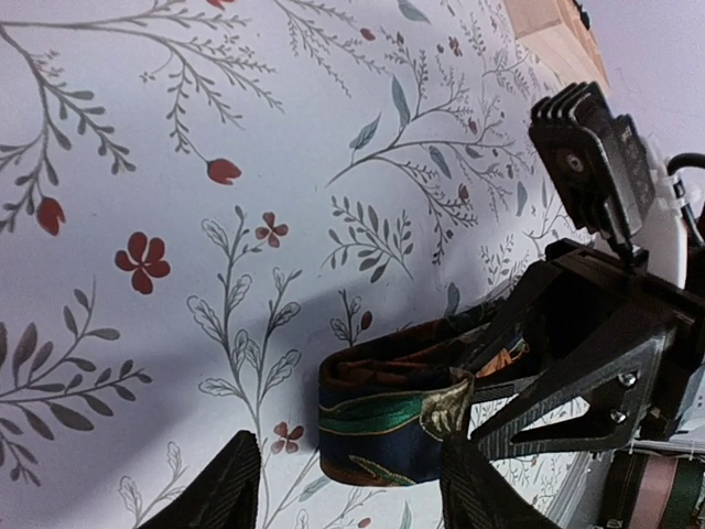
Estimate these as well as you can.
Operator: Estimate the distance that separates the spot at pixel x=672, y=208 and the spot at pixel x=314, y=172.
[1] 0.256 m [2] 0.075 m [3] 0.139 m
Robot: [3] 0.139 m
Operator: Of the spot at pixel x=297, y=449 and the spot at pixel x=57, y=447, which has the smaller depth?
[1] the spot at pixel x=297, y=449 [2] the spot at pixel x=57, y=447
Robot: [2] the spot at pixel x=57, y=447
Operator: What distance is the spot at pixel x=33, y=334 from the camera at?
[1] 0.113 m [2] 0.075 m
Robot: [2] 0.075 m
